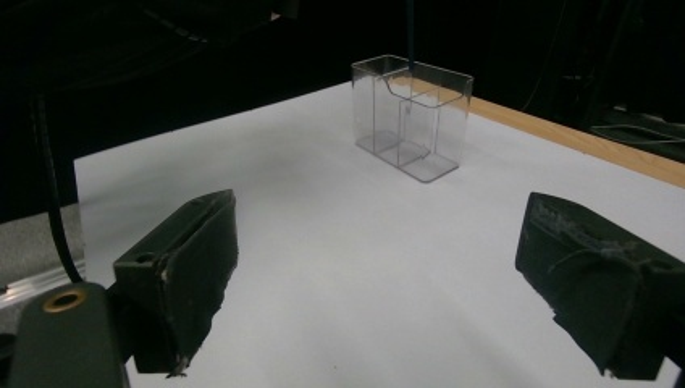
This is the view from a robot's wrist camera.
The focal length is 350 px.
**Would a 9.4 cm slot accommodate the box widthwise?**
No.

